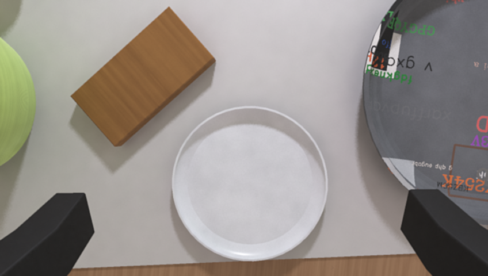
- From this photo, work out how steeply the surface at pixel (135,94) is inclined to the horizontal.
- 0°
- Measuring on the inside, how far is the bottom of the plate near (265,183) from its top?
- 0.9 centimetres
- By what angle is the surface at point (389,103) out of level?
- 0°
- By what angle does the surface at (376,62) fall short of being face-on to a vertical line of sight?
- 34°
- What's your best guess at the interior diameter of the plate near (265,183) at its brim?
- 12.7 centimetres
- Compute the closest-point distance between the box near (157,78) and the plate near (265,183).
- 3.3 centimetres
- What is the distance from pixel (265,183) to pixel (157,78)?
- 12.6 centimetres
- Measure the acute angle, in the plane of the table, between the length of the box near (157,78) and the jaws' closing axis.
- 41°
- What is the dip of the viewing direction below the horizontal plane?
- 88°
